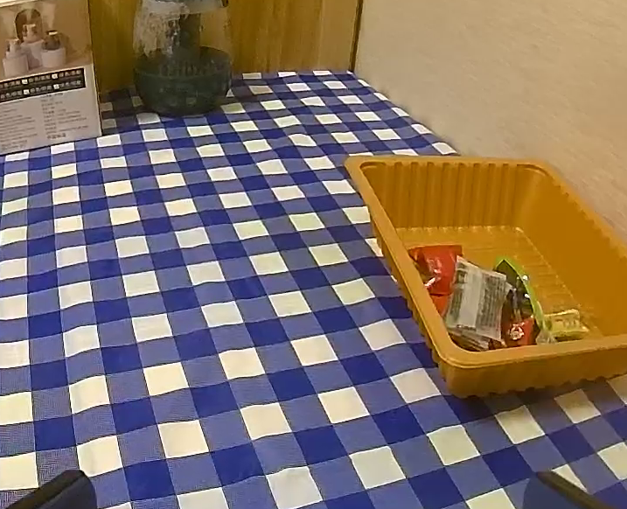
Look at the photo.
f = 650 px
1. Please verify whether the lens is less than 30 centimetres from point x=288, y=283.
no
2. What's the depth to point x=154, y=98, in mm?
780 millimetres
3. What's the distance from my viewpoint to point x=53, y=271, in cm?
52.8 centimetres
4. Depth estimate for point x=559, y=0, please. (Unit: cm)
58.0 centimetres
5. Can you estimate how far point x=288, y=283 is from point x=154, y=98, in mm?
371 millimetres
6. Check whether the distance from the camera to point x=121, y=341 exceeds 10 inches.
yes
